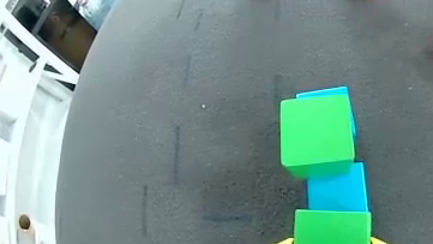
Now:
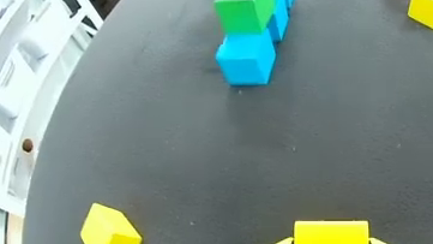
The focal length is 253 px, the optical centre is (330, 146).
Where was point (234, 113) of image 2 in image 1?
out of view
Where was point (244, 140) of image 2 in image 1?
out of view
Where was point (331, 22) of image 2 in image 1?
[417, 171]
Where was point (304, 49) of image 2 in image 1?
[397, 230]
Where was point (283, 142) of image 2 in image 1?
out of view
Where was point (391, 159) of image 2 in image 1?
out of view
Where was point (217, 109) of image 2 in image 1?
out of view
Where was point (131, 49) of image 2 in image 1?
[126, 208]
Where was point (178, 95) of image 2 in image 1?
out of view
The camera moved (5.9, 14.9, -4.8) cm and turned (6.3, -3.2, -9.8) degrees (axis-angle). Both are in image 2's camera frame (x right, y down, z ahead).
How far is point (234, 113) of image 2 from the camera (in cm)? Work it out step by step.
In image 1: out of view, so can't triangulate
Depth ≈ 16.4 cm
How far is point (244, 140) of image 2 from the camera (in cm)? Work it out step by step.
In image 1: out of view, so can't triangulate
Depth ≈ 15.6 cm
